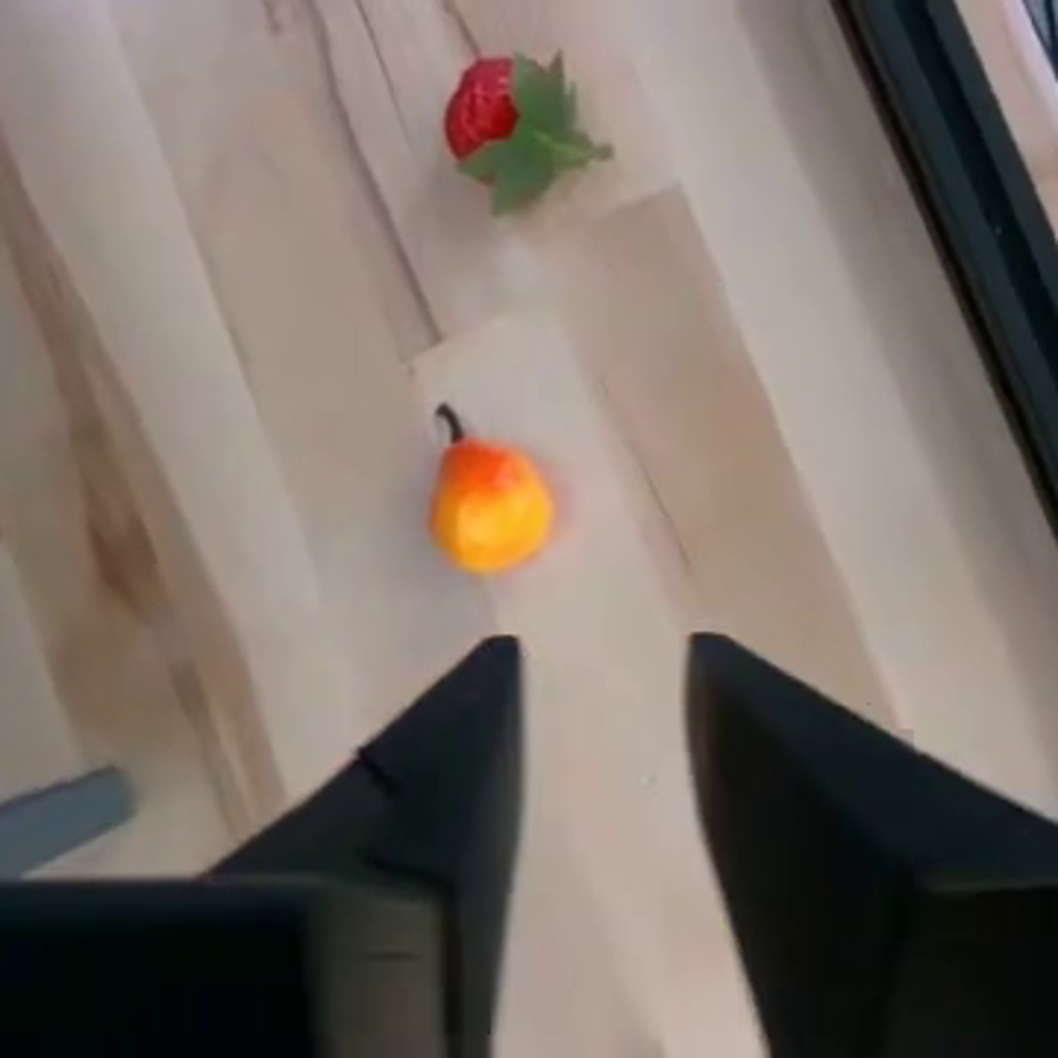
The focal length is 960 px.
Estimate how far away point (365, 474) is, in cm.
26.7
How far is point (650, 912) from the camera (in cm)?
25.5
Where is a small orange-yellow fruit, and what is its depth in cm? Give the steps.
Position in the image: (486, 509)
Endpoints: (488, 575), (496, 443)
Apparent span = √((496 - 488)² + (575 - 443)²) = 132 px
Physical span ≈ 3.3 cm
Distance = focal length × physical span / apparent span = 960 × 3.3 / 132 = 24.0 cm
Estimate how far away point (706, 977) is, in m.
0.253
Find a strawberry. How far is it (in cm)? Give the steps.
Position in the image: (486, 110)
Endpoints: (482, 61), (549, 184)
Apparent span = √((549 - 482)² + (184 - 61)²) = 140 px
Physical span ≈ 3.4 cm
Distance = focal length × physical span / apparent span = 960 × 3.4 / 140 = 23.3 cm
